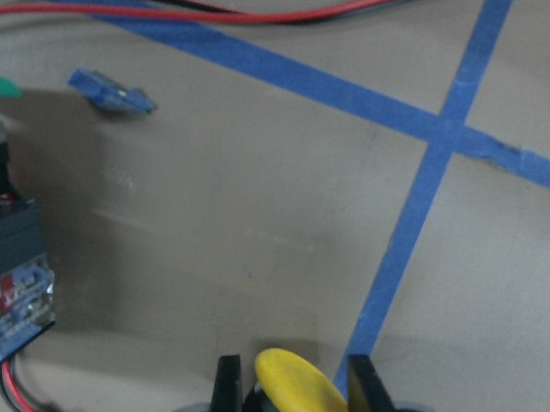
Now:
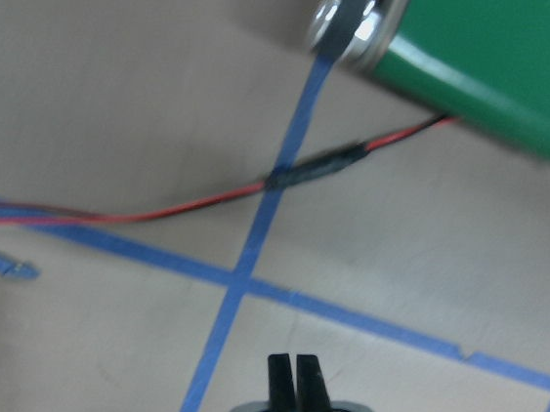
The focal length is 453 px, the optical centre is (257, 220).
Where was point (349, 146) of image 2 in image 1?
out of view
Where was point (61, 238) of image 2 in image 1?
[186, 51]
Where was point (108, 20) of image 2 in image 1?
out of view
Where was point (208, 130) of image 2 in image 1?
out of view
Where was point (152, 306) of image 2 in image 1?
[317, 167]
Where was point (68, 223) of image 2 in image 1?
[198, 26]
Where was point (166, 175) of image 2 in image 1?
out of view
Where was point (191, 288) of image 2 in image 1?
[376, 141]
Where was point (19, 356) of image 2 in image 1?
[120, 240]
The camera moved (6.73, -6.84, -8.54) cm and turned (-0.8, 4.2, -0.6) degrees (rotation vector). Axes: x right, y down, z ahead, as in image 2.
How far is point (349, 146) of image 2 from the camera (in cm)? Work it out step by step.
Same point in image 1: out of view, so can't triangulate
Depth by eye ≈ 25.0 cm
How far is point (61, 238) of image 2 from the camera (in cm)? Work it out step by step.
Same point in image 1: (186, 51)
Lens distortion: small
With the camera's turn undone = (186, 51) rotated by (0.8, -4.2, 0.6) degrees = (153, 40)
Parallax in y = 40 − 238 = -198 px
Pixels from centre = 40 − 220 = -180 px
Depth = (focal length × move down − pixels from centre × move ahead) / parallax = (453 × (-6.84) − (-180) × (-8.54)) / (-198) = (-3098.52 − 1537.2) / (-198) = -4635.72 / (-198) = 23.4 cm
